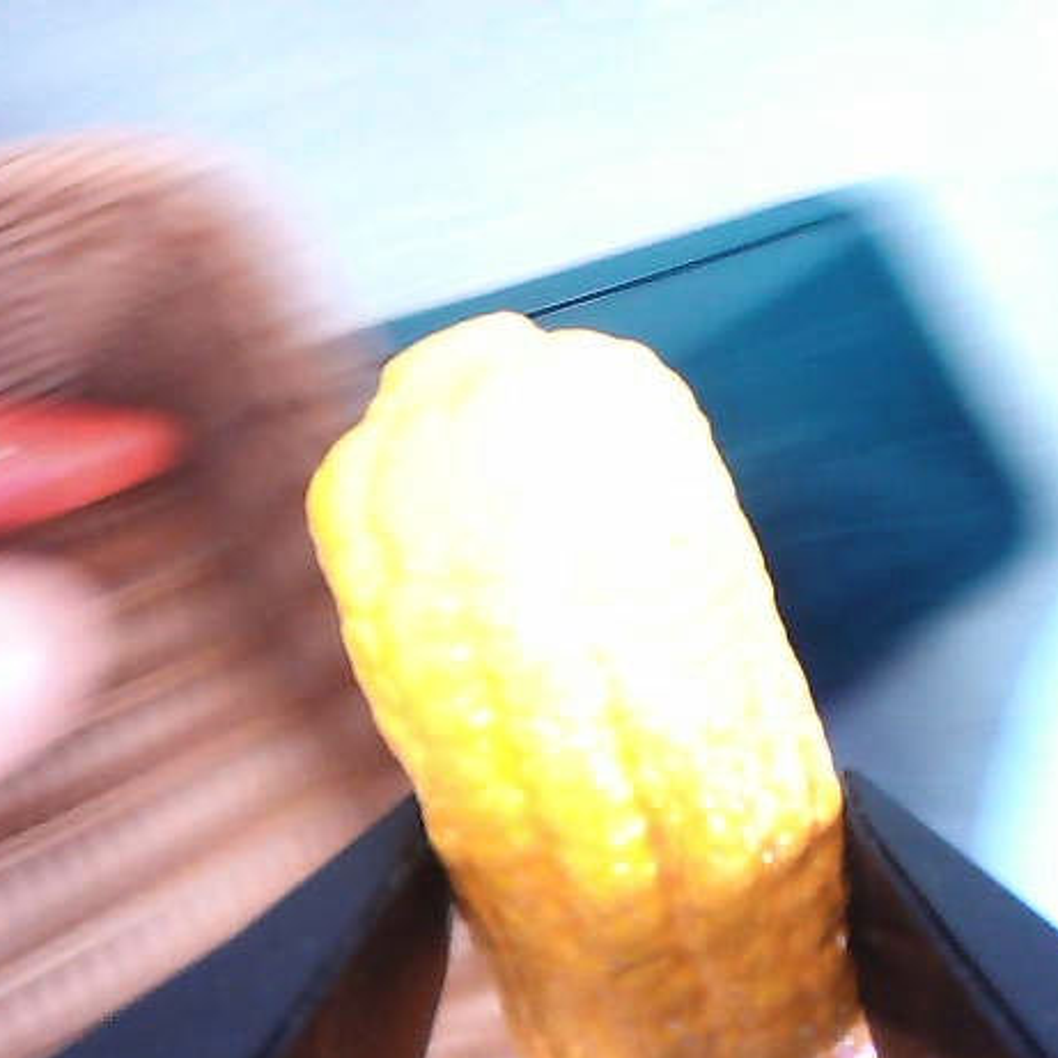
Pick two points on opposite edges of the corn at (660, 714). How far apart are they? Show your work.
True size ≈ 4.2 cm
Opposite edges: (420, 799), (797, 666)
Size in pixels = √((797 − 420)² + (799 − 666)²) = 400 px
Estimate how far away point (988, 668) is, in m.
0.385
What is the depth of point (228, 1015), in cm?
7.5
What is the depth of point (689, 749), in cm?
10.1
